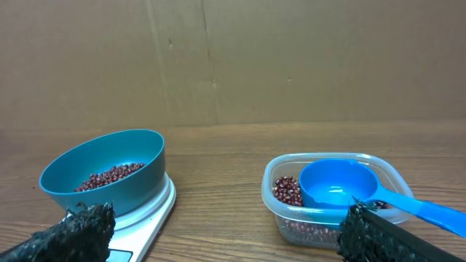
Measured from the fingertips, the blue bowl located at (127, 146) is 374 millimetres away.
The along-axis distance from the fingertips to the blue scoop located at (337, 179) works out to 191 millimetres.
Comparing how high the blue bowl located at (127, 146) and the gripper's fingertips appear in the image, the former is higher.
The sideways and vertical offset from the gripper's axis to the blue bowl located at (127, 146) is 188 millimetres left and 130 millimetres down.
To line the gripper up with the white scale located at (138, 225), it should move 125 millimetres left and 177 millimetres down.
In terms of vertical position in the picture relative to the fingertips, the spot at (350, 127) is further up.
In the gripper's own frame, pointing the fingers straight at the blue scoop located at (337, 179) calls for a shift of 142 millimetres right and 122 millimetres down.
